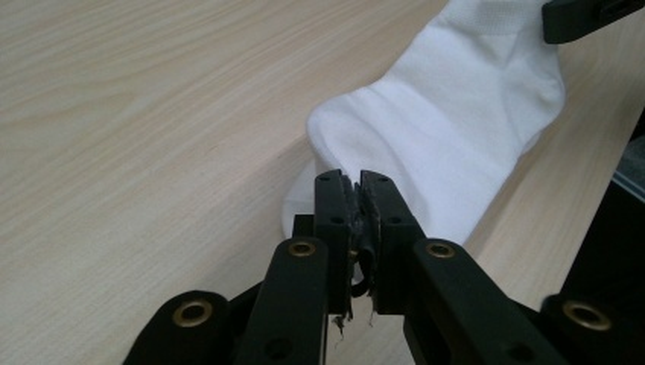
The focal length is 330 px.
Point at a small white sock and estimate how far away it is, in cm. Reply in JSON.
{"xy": [437, 128], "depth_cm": 16.6}
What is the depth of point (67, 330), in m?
0.126
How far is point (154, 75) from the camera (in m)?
0.197
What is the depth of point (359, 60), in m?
0.233
